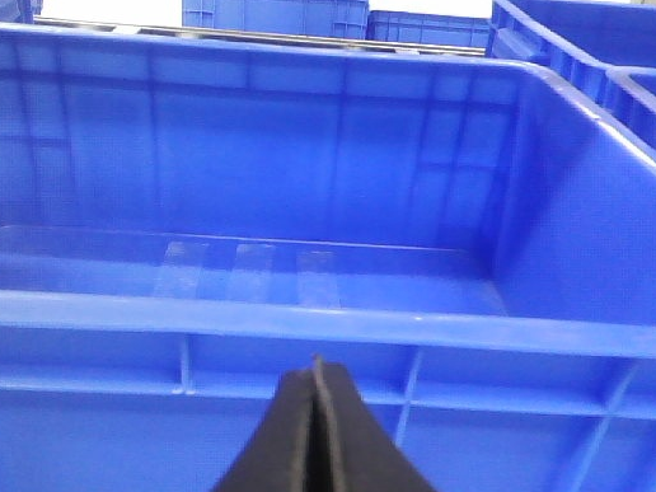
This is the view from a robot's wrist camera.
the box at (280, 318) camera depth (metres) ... 0.169
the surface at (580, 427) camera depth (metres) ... 0.196
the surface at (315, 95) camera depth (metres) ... 0.433
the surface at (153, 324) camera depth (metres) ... 0.163
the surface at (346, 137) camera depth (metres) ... 0.450
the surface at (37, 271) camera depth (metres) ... 0.430
